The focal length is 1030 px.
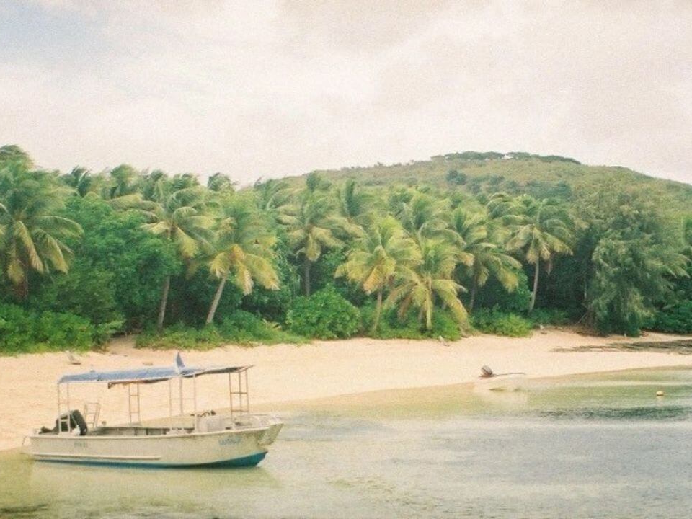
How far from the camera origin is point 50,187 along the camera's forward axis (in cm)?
5054

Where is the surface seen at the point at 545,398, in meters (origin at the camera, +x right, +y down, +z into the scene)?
(8.96, 6.27, 45.99)

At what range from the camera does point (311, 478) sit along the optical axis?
2777 cm

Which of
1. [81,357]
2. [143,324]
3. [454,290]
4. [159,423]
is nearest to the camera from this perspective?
[159,423]

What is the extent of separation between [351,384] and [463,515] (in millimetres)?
27605

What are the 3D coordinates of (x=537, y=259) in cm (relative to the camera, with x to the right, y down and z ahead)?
(1441, 3, 7707)

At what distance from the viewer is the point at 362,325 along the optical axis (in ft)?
217

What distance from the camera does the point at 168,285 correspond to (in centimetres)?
5622

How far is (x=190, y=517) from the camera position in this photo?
23.4m

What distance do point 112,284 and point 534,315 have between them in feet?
125

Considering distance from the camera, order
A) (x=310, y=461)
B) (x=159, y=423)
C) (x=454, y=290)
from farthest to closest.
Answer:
(x=454, y=290), (x=159, y=423), (x=310, y=461)

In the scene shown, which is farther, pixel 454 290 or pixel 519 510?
pixel 454 290

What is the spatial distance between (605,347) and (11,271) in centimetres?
4199

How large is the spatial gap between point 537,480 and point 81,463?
13.3 m

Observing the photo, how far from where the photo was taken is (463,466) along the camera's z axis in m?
29.3

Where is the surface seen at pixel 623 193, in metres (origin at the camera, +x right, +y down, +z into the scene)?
(21.16, -5.02, 77.76)

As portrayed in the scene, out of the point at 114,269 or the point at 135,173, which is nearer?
the point at 114,269

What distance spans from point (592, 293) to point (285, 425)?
4533 centimetres

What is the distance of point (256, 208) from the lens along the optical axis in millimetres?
62264

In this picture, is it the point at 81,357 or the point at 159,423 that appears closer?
the point at 159,423

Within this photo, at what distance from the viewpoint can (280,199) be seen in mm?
73279

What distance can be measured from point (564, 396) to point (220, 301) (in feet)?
72.5

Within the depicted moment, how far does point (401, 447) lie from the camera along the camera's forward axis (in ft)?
108
